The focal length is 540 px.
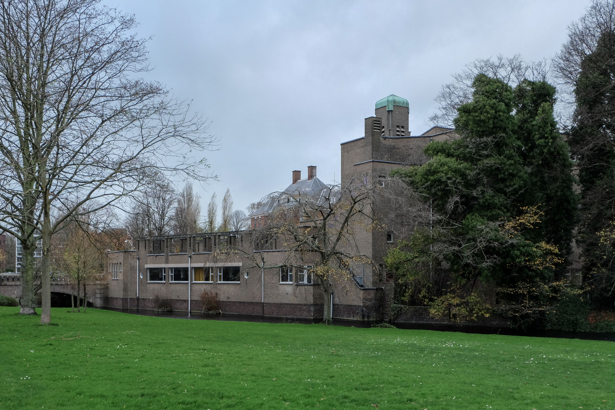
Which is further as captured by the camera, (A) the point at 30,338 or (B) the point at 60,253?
(B) the point at 60,253

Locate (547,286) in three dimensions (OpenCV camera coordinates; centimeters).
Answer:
(1375, 469, 3114)

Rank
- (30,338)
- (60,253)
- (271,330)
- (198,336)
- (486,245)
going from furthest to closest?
(60,253), (486,245), (271,330), (198,336), (30,338)

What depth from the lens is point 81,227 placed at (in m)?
19.1

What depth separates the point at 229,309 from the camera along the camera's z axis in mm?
46469

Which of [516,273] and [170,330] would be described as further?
[516,273]

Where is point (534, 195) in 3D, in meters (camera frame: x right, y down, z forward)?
(13.59, -0.55, 32.56)

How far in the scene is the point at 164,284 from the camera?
5303 cm

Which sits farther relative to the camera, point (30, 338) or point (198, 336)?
point (198, 336)

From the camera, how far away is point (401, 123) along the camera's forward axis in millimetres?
57344

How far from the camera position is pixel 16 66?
57.1 ft

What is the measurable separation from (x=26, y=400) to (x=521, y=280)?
29.1 metres

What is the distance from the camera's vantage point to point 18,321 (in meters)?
19.2

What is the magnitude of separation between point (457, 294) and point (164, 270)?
2971cm

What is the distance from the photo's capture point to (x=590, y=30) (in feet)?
103

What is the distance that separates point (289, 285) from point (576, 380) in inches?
1236

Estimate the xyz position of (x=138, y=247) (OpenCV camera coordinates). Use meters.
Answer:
(-17.76, 4.49, 57.22)

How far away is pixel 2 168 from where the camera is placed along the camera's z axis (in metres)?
16.1

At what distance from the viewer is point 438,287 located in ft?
124

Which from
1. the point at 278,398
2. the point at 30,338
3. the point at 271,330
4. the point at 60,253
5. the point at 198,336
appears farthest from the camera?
the point at 60,253

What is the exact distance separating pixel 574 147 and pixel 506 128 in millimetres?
4979

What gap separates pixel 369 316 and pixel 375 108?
93.8 ft

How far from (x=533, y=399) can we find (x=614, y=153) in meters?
25.9
